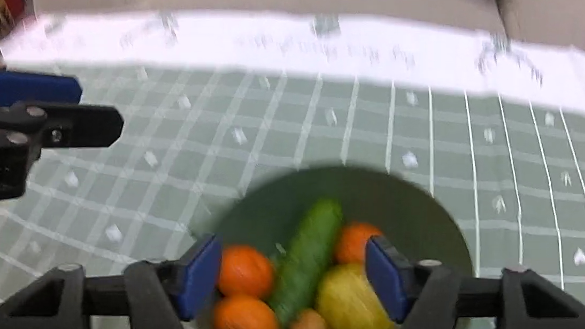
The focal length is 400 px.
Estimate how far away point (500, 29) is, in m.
0.609
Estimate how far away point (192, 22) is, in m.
0.648
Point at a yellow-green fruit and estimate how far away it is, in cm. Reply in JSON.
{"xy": [348, 305], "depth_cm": 26.3}
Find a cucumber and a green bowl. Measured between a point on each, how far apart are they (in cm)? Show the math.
Cucumber: pixel (307, 259), depth: about 29.8 cm
Green bowl: pixel (266, 217), depth: about 32.6 cm
Difference in the image plane: about 4.3 cm
Depth difference = 32.6 - 29.8 = 2.8 cm
Distance = sqrt(difference in the image plane^2 + depth difference^2) = sqrt(4.3^2 + 2.8^2) = 5.1 cm
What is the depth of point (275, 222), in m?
0.332
